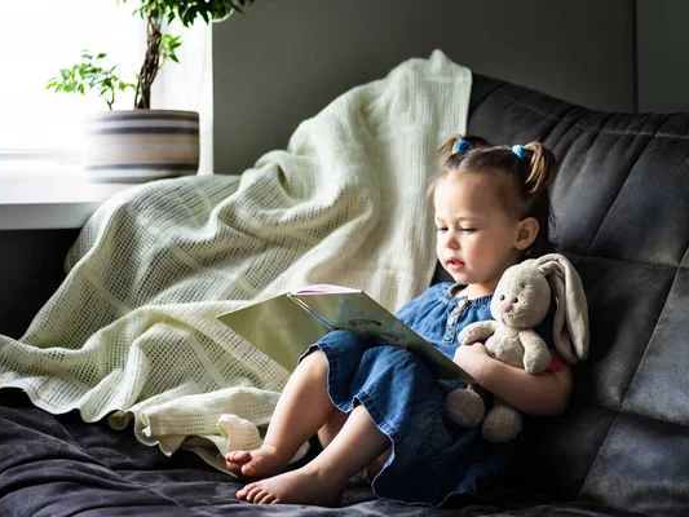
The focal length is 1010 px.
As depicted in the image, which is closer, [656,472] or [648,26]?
[656,472]

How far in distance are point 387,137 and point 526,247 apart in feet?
1.72

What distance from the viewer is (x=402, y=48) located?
7.52 ft

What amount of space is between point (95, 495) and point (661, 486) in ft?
2.20

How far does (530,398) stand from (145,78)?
116 centimetres

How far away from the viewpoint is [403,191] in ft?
6.07

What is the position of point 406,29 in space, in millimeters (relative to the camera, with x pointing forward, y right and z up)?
(2297, 141, 521)

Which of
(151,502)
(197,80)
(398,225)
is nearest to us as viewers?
(151,502)

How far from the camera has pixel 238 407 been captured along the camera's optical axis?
5.15ft

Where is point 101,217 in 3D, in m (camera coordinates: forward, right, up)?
(1.92, -0.46, 0.08)

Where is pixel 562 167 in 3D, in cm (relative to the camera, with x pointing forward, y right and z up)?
(164, 35, 15)

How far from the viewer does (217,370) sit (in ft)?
5.58

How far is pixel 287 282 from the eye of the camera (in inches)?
70.3

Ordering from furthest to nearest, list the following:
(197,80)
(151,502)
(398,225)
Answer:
(197,80), (398,225), (151,502)

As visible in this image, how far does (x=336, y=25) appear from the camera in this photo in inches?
87.5

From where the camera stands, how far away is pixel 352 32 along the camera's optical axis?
2.24 m

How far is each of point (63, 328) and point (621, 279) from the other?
984mm

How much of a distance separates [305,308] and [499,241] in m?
0.32

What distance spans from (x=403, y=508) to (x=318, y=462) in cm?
12

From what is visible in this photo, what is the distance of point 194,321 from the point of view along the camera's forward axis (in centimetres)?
169

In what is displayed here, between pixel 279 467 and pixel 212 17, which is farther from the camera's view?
pixel 212 17

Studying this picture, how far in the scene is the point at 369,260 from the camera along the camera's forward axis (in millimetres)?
1844

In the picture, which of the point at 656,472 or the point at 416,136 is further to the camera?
the point at 416,136
